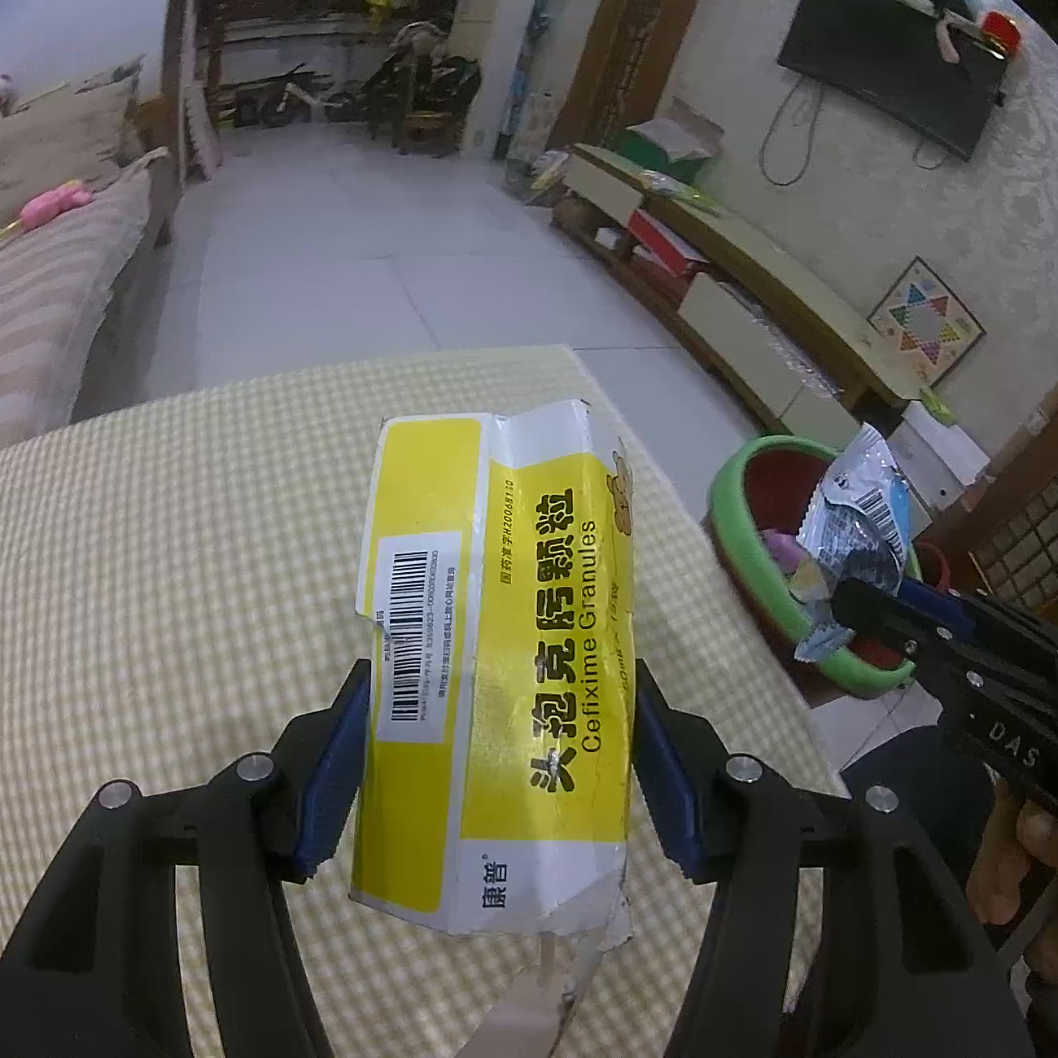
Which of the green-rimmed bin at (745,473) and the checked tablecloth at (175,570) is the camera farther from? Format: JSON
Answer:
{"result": "green-rimmed bin"}
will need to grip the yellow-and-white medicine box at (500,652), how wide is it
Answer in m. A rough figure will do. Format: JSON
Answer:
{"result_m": 0.05}
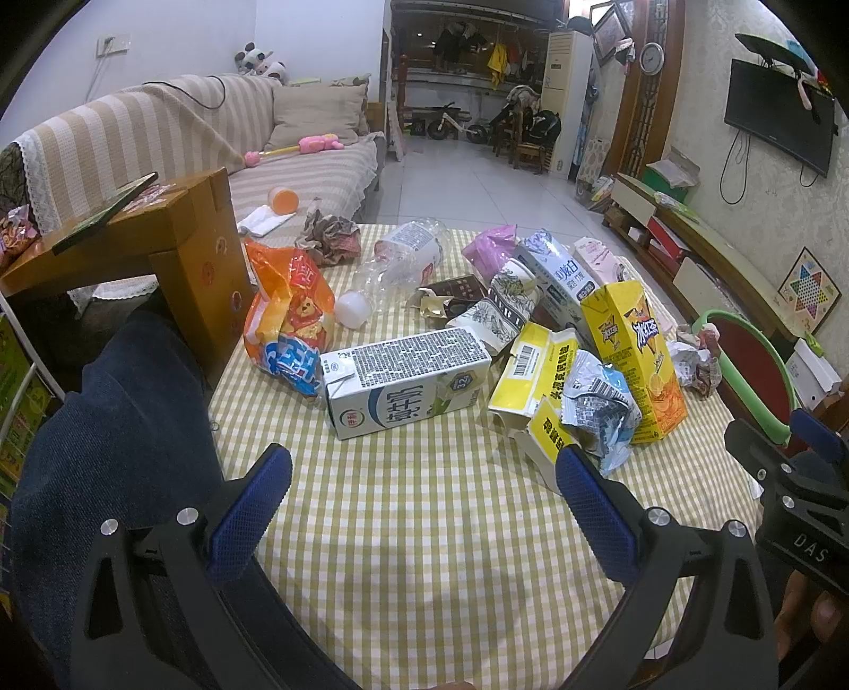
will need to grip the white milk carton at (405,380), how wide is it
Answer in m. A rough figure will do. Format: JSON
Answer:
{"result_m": 0.06}
